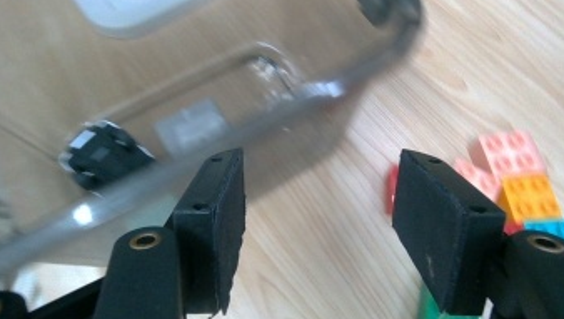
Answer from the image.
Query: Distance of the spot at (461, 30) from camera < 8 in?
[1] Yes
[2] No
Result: [2] No
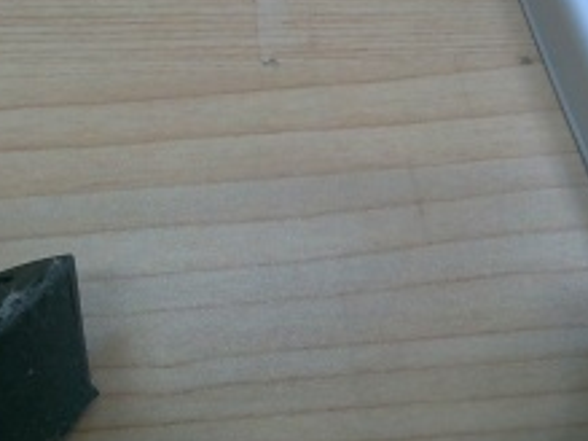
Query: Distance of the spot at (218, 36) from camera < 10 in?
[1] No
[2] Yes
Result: [2] Yes
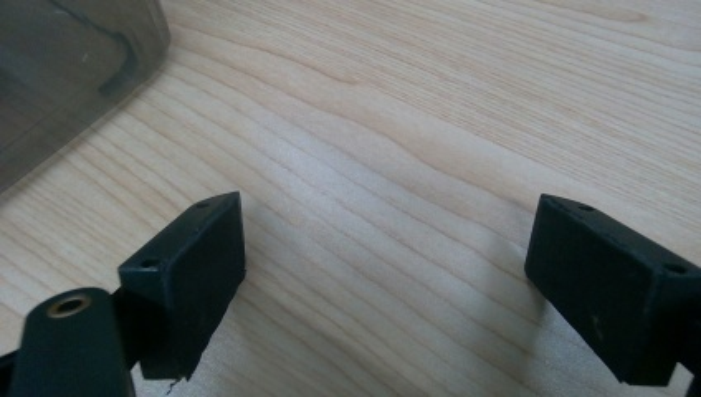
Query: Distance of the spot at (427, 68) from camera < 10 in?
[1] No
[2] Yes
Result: [2] Yes
